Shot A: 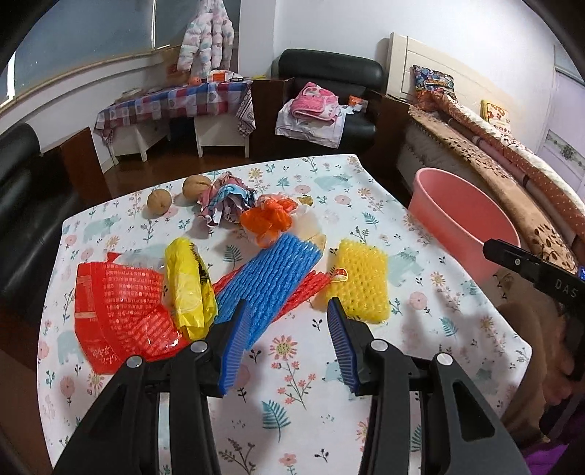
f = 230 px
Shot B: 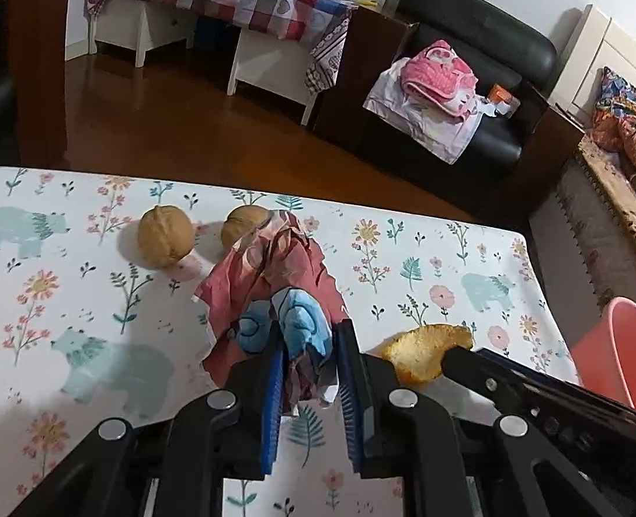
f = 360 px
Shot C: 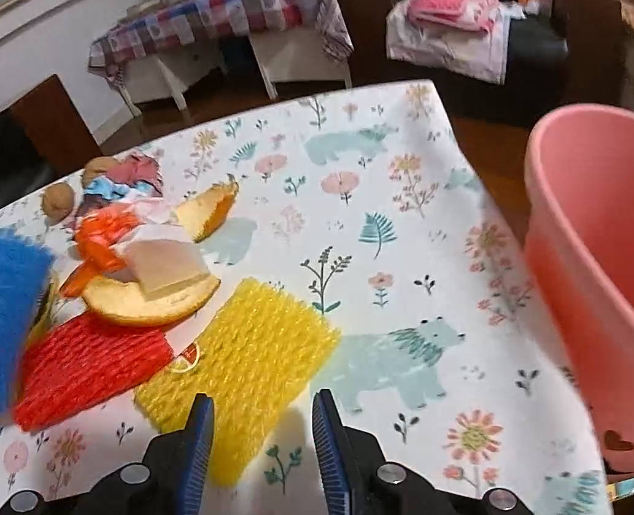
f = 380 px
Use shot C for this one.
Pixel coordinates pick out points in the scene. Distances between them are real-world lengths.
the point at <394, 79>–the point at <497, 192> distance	54.3cm
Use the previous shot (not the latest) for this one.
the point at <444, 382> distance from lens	20.9cm
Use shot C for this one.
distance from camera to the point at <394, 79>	118.3cm
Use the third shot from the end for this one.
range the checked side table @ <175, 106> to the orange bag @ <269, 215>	144.8cm
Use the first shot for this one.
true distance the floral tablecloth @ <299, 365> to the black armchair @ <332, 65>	181.9cm
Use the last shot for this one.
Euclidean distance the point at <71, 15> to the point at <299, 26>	119.6cm
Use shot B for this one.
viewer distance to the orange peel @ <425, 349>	20.7cm
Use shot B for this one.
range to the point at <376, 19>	97.8cm
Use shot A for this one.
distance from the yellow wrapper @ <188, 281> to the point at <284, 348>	9.2cm
